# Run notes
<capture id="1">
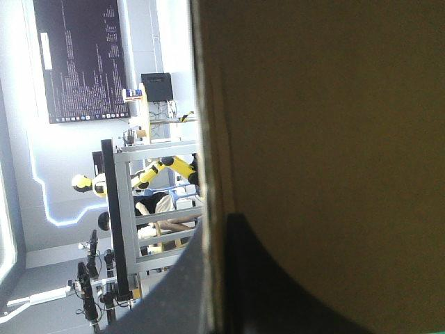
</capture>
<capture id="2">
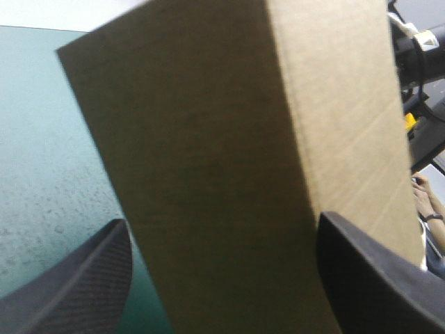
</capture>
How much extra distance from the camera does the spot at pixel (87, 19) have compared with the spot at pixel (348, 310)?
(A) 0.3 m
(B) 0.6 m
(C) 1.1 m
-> (B) 0.6 m
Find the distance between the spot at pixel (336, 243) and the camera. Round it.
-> 0.1 m
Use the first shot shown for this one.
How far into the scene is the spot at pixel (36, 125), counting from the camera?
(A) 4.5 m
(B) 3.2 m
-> (A) 4.5 m
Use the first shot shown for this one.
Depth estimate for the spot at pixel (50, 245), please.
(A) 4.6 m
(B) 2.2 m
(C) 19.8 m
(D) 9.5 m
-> (A) 4.6 m
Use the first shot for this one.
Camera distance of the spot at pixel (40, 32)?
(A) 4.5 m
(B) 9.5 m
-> (A) 4.5 m
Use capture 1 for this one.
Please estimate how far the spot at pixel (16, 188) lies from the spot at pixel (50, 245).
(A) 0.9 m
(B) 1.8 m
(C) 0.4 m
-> (A) 0.9 m
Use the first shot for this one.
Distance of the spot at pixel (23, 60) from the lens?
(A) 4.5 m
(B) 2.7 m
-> (A) 4.5 m
